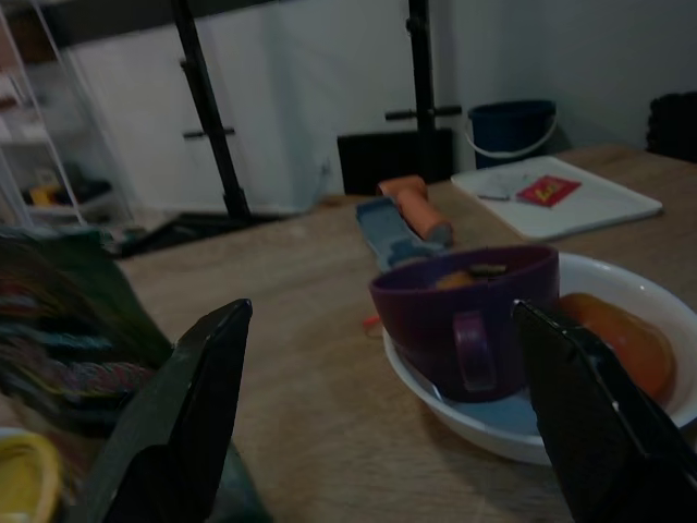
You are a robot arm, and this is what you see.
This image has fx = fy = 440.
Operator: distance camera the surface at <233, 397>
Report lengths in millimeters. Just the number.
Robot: 89
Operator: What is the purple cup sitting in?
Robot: Bowl
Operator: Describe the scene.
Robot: A dim room is seen from behind two dark gripper fingers over a wooden table. On the table are a white bowl holding a purple cup and an orange item, a white tray with a small red packet, and a shiny dark green bag. A dark bucket, black upright posts and a white shelf are further back.
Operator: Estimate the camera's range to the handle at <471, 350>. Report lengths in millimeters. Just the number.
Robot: 173
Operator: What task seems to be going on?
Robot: Probably picking up or placing tabletop items
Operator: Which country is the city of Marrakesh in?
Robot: Morocco
